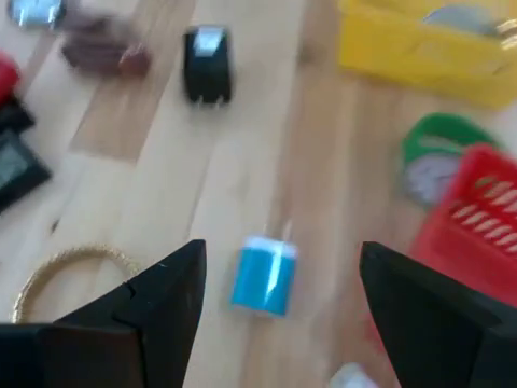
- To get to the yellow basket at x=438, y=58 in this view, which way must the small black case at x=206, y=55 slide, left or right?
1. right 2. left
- 1.
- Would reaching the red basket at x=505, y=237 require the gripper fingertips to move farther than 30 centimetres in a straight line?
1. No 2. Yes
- 1.
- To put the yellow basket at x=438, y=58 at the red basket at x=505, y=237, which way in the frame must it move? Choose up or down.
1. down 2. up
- 1.
